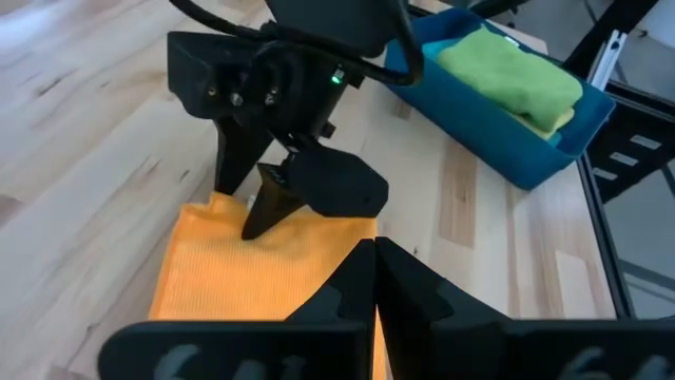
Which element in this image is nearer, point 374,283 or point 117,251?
point 374,283

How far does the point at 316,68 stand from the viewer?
200 millimetres

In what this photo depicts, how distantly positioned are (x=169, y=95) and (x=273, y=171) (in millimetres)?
207

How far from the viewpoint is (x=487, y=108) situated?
37.1cm

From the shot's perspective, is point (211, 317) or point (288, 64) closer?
point (288, 64)

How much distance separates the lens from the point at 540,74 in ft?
1.246

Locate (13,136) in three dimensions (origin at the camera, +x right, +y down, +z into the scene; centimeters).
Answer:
(-27.6, -4.8, 28.5)

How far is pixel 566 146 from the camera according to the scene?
1.387 feet

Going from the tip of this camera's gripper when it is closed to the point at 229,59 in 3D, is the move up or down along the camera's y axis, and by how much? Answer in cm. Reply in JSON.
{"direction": "up", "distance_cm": 8.8}

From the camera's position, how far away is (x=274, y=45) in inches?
7.23

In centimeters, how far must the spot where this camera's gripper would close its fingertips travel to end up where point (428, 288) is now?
4.0

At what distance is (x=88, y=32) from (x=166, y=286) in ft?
1.098

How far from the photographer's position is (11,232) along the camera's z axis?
0.239 metres

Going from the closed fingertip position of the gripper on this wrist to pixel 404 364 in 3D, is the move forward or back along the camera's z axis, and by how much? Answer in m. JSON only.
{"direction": "back", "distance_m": 0.036}

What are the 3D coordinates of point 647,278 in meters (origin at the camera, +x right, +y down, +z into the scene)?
(1.291, 0.354, 1.424)

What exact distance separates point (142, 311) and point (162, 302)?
14mm

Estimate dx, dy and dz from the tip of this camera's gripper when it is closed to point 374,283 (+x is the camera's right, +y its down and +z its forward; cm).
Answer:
(-0.3, 0.1, -3.4)

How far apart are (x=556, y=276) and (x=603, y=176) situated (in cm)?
42.1

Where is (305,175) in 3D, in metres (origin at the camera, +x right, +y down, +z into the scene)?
(-0.020, -0.010, 0.197)

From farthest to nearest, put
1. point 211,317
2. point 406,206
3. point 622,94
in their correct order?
1. point 622,94
2. point 406,206
3. point 211,317

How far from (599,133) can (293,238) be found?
0.582 metres

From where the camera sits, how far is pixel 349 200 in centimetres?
19.3

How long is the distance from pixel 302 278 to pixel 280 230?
44 mm

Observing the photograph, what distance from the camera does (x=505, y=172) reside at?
39.5 centimetres

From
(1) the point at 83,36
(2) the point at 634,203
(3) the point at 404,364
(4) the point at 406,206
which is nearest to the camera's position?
(3) the point at 404,364

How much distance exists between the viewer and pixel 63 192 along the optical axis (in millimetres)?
265

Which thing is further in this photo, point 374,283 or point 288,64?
point 288,64
